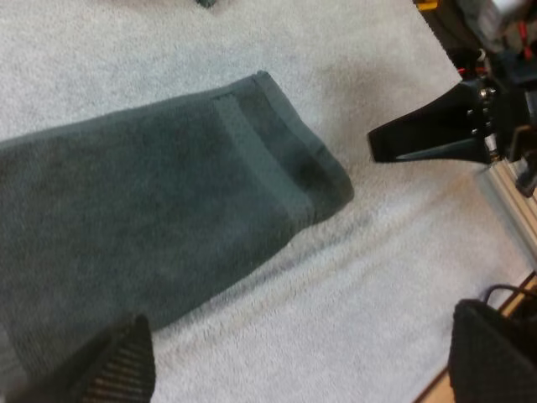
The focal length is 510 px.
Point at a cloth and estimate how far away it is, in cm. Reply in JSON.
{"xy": [138, 210], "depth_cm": 35.4}
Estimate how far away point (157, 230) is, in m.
0.356
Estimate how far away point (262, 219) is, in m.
0.402
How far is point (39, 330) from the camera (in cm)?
30.4
